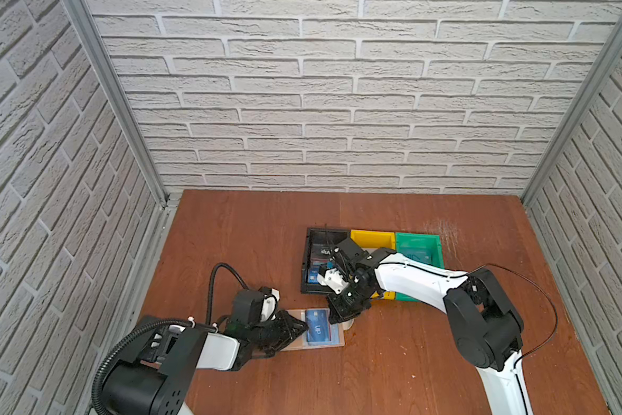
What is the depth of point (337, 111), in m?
1.057
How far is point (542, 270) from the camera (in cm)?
107.9
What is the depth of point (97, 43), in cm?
87.9
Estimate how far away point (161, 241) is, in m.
1.138
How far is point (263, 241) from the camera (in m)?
1.134
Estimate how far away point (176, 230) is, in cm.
115.7
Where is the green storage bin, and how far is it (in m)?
(424, 247), 1.186 m
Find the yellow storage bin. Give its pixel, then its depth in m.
(382, 239), 1.043 m
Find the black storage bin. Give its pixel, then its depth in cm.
(319, 243), 109.6 cm
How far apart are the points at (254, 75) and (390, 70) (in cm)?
34.4
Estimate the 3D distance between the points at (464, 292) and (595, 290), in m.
0.623
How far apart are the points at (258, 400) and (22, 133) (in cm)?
69.1
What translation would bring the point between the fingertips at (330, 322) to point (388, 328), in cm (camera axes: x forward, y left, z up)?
0.7, -14.6, -1.6
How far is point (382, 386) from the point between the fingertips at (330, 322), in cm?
19.3
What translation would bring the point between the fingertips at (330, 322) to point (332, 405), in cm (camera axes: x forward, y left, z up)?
-11.7, -0.4, -15.7
